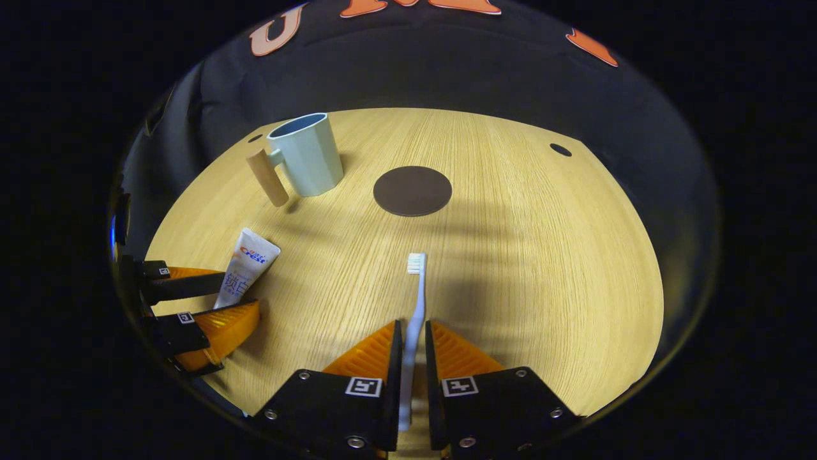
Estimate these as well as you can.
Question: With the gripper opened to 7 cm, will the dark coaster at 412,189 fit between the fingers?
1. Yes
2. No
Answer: 2

